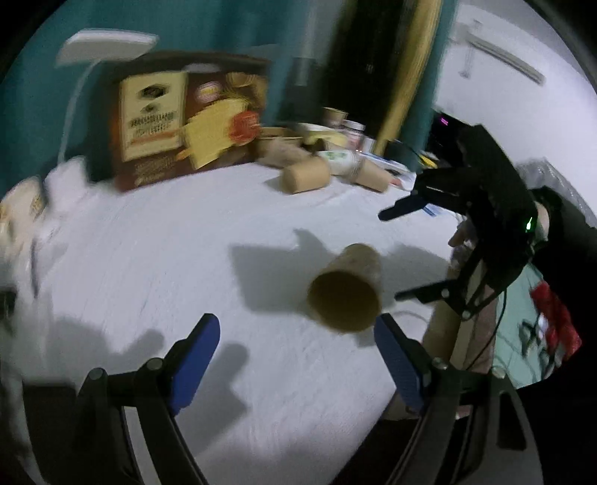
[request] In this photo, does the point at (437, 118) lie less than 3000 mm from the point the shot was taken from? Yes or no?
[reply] Yes.
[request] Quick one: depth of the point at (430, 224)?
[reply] The depth is 463 mm.
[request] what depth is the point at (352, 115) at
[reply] Depth: 1089 mm.
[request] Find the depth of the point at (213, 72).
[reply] It's roughly 299 mm from the lens.
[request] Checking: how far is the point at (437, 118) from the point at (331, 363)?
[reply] approx 1982 mm
